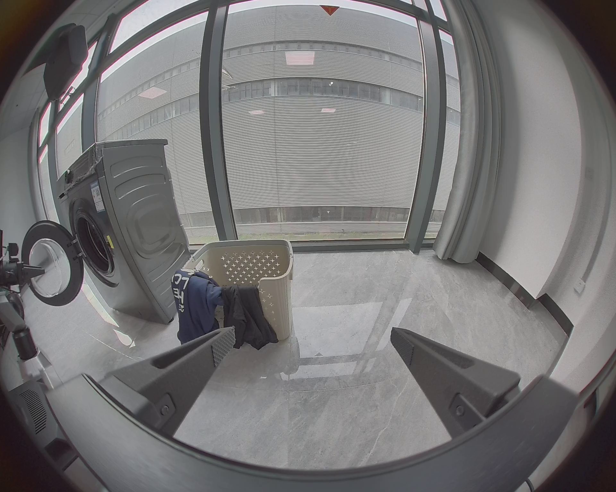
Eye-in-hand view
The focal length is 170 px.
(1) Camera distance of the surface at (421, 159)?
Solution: 103.5cm.
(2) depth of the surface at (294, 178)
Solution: 111.2cm.
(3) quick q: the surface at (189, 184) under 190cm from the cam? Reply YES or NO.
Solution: YES.
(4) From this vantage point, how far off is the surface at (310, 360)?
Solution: 55.9cm.
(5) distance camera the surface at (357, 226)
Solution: 131.8cm.
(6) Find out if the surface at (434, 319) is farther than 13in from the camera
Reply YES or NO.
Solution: YES.
